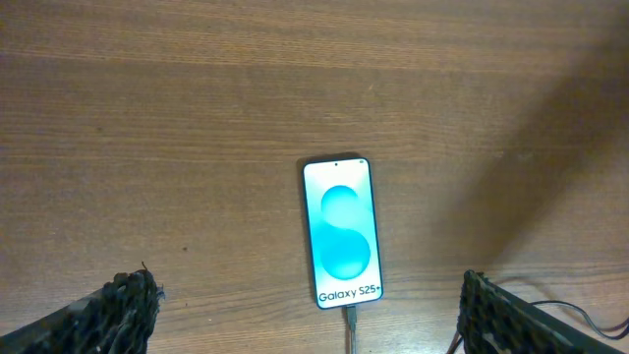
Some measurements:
<question>How big is the phone located at (x=337, y=180) along its longest side? Measure in meters. Digits only.</question>
<answer>0.157</answer>
<question>need width of the phone located at (x=337, y=180)
Measure in meters. Digits only.</question>
<answer>0.074</answer>
<question>What's the distance to the phone located at (x=337, y=180) from the camera position? Measure in meters. Digits only.</question>
<answer>0.347</answer>
